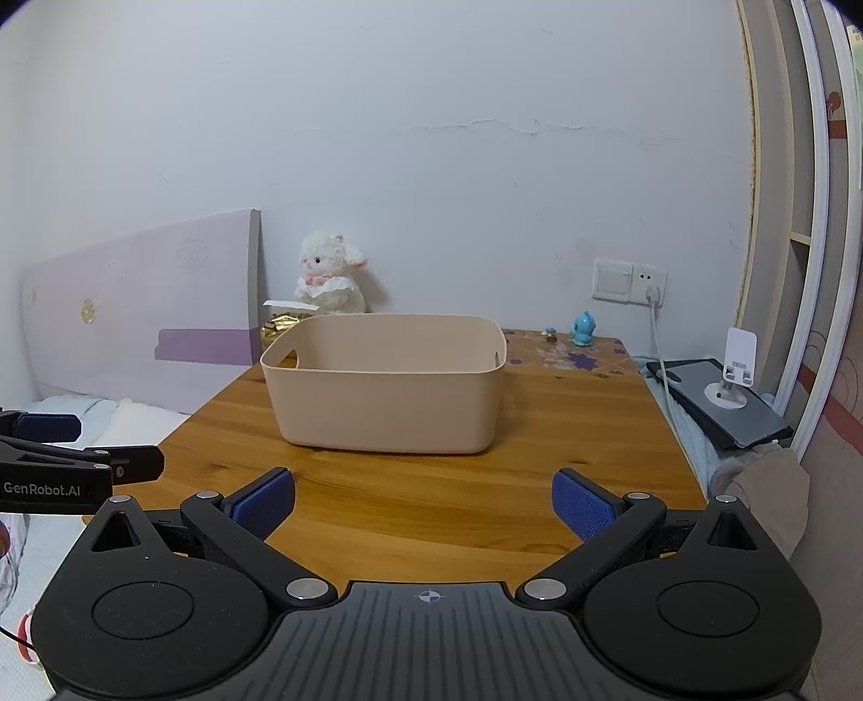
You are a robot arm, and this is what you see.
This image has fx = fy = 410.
> Looking at the beige plastic bin at (385,380), how wide is it? Give it in mm. Answer in a sentence.
From the image, the width of the beige plastic bin at (385,380) is estimated at 272 millimetres.
> What depth would a depth sensor at the camera report for the small blue figurine at (584,328)? Give it in mm. Answer in a sentence.
By my estimate, the small blue figurine at (584,328) is 802 millimetres from the camera.
> Which of these two is further from the camera: the beige plastic bin at (385,380), the white phone stand at (736,372)? Answer in a sentence.
Of the beige plastic bin at (385,380) and the white phone stand at (736,372), the more distant from the viewpoint is the white phone stand.
> Which is the closer of the two, the white plush lamb at (326,280) or the dark tablet at (760,426)? Answer in a sentence.
Comparing the white plush lamb at (326,280) with the dark tablet at (760,426), the nearer to the camera is the dark tablet.
